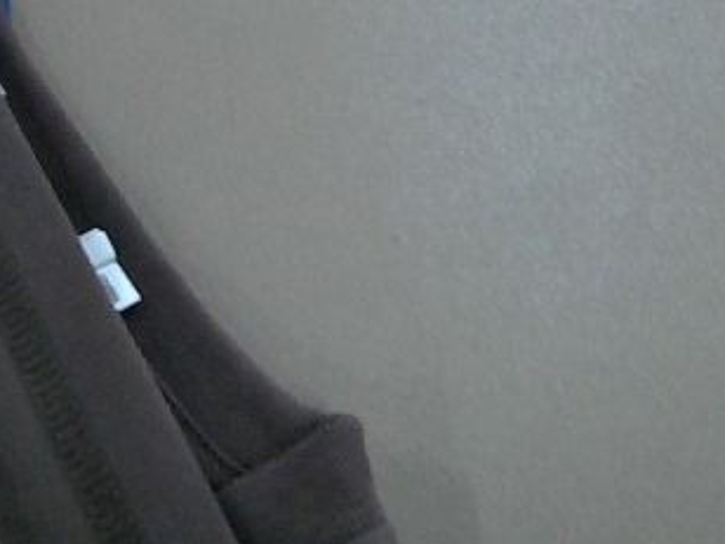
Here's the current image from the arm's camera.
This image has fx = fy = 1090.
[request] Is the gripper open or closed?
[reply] That can't be told, because its jaws aren't clearly in view.
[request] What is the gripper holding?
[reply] can't tell, no gripper visible
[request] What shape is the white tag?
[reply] roughly rectangular, with a crease
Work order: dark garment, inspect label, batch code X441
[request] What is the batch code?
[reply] X441
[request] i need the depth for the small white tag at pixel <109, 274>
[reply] 208mm, roughly.
